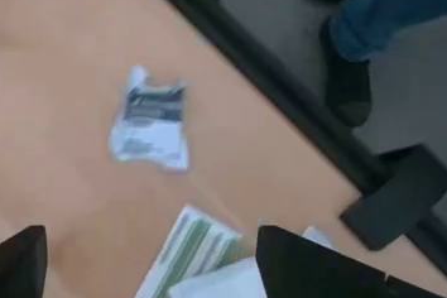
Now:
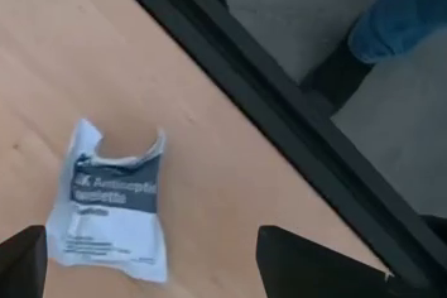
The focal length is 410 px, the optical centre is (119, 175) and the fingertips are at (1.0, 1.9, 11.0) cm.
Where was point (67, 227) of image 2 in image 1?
[124, 135]
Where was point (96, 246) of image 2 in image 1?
[142, 145]
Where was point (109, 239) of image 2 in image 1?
[150, 141]
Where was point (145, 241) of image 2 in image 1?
[174, 142]
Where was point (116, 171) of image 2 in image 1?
[156, 97]
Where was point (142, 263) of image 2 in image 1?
[172, 158]
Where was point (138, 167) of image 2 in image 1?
[170, 95]
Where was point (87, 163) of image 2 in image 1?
[137, 93]
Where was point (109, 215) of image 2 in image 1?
[151, 126]
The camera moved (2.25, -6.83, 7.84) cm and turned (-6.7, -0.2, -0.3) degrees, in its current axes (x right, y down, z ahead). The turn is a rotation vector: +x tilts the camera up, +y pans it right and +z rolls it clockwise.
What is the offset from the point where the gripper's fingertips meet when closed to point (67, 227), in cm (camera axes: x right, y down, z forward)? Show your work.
Match in image 1: (124, 135)
Lens distortion: small
Without the rotation = (124, 135) rotated by (6.7, 0.2, 0.3) degrees = (126, 86)
Disparity in y = 86 - 227 = -141 px
Pixels from centre = 86 - 175 = -89 px
Depth = (focal length * move down - pixels from centre * move ahead) / disparity = (410 * (-6.83) - (-89) * 7.84) / (-141) = (-2800.3 - (-697.76)) / (-141) = -2102.54 / (-141) = 14.9 cm
Right of the camera = (x - centre x) * depth / focal length = (67 - 119) * 14.9 / 410 = -1.9 cm
Down from the camera = (y - centre y) * depth / focal length = (227 - 175) * 14.9 / 410 = 1.9 cm
From the fingertips = (right, down, depth) - fingertips = (-1.9, 1.9, 14.9) - (1.0, 1.9, 11.0) = (-2.9, 0.0, 3.9) cm
Is that point where the fingertips would close? no
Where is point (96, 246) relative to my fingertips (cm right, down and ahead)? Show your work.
Match in image 1: (142, 145)
Lens distortion: small
Without the rotation = (142, 145) rotated by (6.7, 0.2, 0.3) degrees = (144, 96)
Disparity in y = 96 - 246 = -150 px
Pixels from centre = 96 - 175 = -79 px
Depth = (focal length * move down - pixels from centre * move ahead) / disparity = (410 * (-6.83) - (-79) * 7.84) / (-150) = (-2800.3 - (-619.36)) / (-150) = -2180.94 / (-150) = 14.5 cm
Right of the camera = (x - centre x) * depth / focal length = (96 - 119) * 14.5 / 410 = -0.8 cm
Down from the camera = (y - centre y) * depth / focal length = (246 - 175) * 14.5 / 410 = 2.5 cm
From the fingertips = (right, down, depth) - fingertips = (-0.8, 2.5, 14.5) - (1.0, 1.9, 11.0) = (-1.8, 0.6, 3.5) cm
Is that point where the fingertips would close? no
